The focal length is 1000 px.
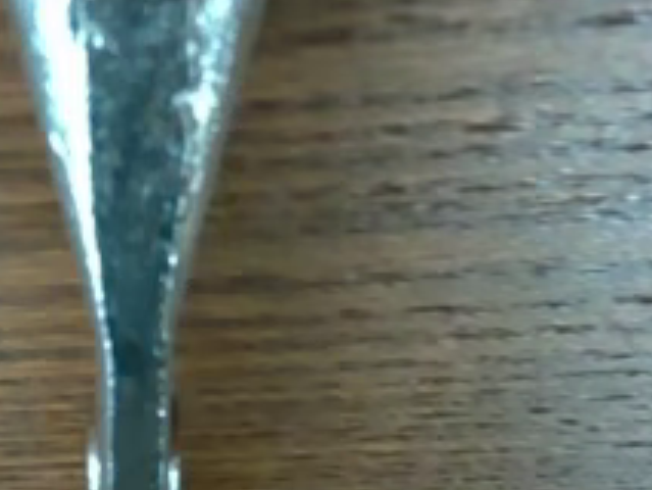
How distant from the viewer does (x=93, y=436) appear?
68 millimetres

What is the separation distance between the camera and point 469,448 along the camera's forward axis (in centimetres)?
7.3

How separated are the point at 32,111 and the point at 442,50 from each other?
0.069 feet

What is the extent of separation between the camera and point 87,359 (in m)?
0.064

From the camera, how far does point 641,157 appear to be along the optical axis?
5.9cm

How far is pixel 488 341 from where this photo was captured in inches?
2.61

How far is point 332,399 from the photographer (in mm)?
68

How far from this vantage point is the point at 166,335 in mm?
62

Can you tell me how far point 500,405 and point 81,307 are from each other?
0.097 ft

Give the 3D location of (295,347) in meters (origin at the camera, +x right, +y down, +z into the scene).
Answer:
(-0.002, 0.007, 0.065)

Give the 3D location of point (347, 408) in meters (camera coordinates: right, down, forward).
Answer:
(0.001, 0.011, 0.069)

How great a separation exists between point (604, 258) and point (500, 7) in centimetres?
1.9

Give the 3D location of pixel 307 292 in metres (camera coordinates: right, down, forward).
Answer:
(-0.001, 0.003, 0.062)

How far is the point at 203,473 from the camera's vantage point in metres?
0.072

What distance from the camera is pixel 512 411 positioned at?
0.071 metres
